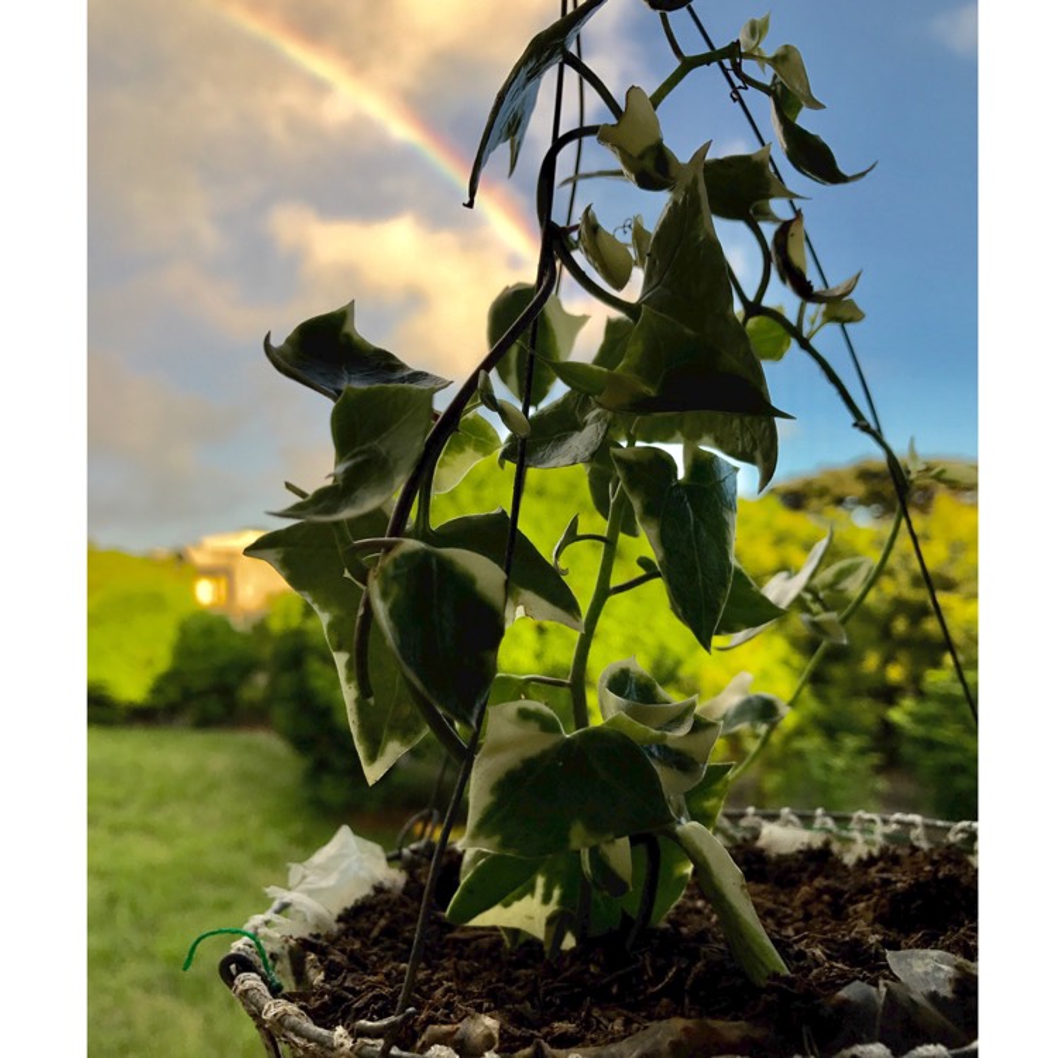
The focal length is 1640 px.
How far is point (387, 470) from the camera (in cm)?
39.6
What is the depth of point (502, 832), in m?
0.430
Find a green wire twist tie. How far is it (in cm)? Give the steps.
Pixel: (241, 934)
Edges: (196, 937), (281, 982)
Apparent size = sqrt((281 - 196)^2 + (982 - 937)^2) = 96 px
Actual size ≈ 3.0 cm
Distance = focal length * actual size / apparent size = 1640 * 3.0 / 96 = 51.2 cm
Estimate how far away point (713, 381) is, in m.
0.417
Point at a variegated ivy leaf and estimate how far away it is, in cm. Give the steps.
Pixel: (707, 313)
Edges: (684, 167), (761, 485)
Apparent size = sqrt((761 - 684)^2 + (485 - 167)^2) = 327 px
Actual size ≈ 8.5 cm
Distance = focal length * actual size / apparent size = 1640 * 8.5 / 327 = 42.6 cm
